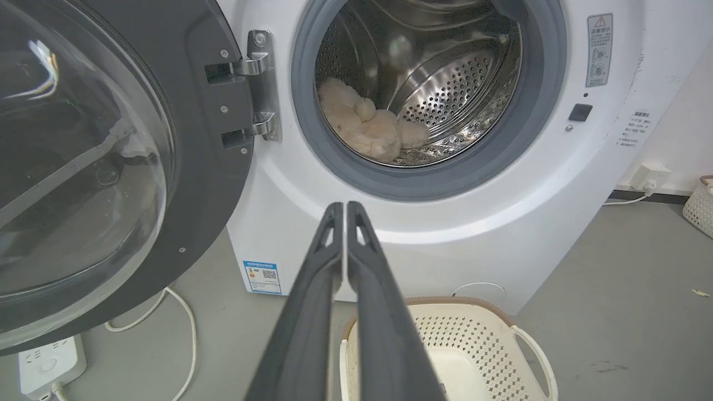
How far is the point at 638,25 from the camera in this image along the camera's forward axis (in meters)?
0.267

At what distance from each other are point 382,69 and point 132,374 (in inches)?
32.99

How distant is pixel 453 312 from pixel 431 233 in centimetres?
15.9

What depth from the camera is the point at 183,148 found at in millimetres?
294

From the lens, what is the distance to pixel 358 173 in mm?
433

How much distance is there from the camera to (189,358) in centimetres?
52.5

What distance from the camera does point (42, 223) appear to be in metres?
0.256

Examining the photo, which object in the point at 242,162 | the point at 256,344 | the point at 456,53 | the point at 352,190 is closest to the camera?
the point at 242,162

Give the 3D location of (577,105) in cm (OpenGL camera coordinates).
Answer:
(29.0, 11.3, -33.6)

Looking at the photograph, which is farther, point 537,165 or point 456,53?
point 456,53

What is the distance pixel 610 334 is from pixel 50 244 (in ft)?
3.301

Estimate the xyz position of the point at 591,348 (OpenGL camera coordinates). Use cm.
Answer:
(53.0, -34.3, -56.8)

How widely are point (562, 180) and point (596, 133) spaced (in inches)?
2.92

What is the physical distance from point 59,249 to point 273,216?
25.8 cm

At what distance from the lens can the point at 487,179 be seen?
41.4 cm

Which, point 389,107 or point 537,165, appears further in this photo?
point 389,107

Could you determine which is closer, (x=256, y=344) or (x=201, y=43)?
(x=201, y=43)

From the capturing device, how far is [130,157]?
21.8 cm

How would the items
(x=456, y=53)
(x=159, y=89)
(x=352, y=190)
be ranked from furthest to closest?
(x=456, y=53) → (x=352, y=190) → (x=159, y=89)

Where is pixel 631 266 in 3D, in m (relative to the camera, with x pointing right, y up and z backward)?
(0.819, -0.213, -0.749)

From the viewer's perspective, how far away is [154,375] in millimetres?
500

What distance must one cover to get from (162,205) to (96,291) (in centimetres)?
10.0

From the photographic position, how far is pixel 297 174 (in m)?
0.434
